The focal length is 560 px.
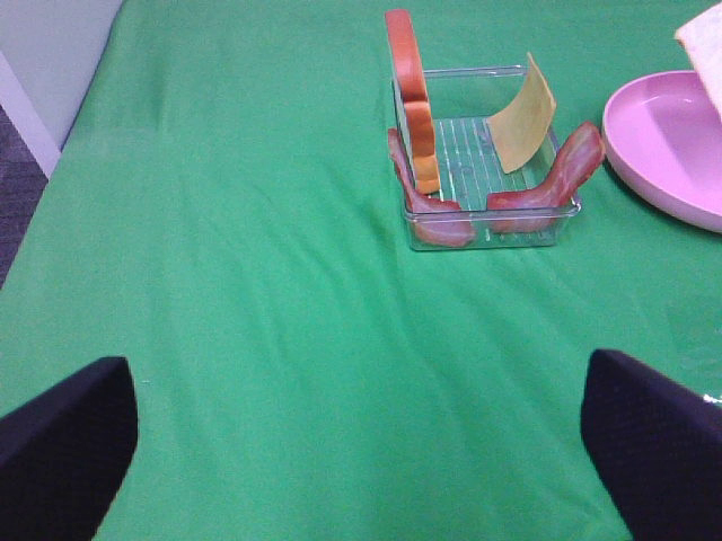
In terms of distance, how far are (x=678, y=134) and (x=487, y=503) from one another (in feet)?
1.295

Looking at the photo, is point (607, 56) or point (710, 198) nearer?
point (710, 198)

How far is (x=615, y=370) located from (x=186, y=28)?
71.3 centimetres

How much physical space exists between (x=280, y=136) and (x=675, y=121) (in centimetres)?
38.5

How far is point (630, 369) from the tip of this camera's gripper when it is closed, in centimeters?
5.4

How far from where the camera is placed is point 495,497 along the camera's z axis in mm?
337

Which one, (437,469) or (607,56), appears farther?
(607,56)

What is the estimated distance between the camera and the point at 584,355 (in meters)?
0.394

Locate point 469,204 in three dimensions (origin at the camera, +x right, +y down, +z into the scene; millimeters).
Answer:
(98, -36, 490)

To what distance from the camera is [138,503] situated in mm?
343

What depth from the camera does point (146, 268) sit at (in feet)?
1.507

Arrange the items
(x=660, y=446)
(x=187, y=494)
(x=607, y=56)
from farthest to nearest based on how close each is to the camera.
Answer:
(x=607, y=56) > (x=187, y=494) > (x=660, y=446)

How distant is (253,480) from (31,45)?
440 millimetres

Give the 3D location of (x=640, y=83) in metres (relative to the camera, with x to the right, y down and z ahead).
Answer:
(0.274, -0.157, 0.547)

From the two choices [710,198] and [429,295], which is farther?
[710,198]

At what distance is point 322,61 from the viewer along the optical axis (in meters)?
0.644

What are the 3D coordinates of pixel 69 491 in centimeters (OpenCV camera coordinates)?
(-4.9, 4.2, 9.5)

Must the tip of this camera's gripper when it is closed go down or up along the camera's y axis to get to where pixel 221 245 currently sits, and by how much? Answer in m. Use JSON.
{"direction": "up", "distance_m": 0.032}

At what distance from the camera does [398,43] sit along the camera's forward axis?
43.4 centimetres

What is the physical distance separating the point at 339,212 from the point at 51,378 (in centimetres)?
25.3

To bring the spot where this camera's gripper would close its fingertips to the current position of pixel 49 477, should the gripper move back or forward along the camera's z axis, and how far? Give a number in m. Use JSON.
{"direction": "back", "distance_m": 0.032}

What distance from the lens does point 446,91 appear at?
57.3 cm

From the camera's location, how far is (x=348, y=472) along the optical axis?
0.349m

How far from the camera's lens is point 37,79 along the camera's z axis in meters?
0.528

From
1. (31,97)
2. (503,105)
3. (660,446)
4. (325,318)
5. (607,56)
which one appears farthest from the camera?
(607,56)

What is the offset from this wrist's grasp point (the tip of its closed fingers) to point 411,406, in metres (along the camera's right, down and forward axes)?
(0.035, 0.076, 0.254)

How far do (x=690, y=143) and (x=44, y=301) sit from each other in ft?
1.896
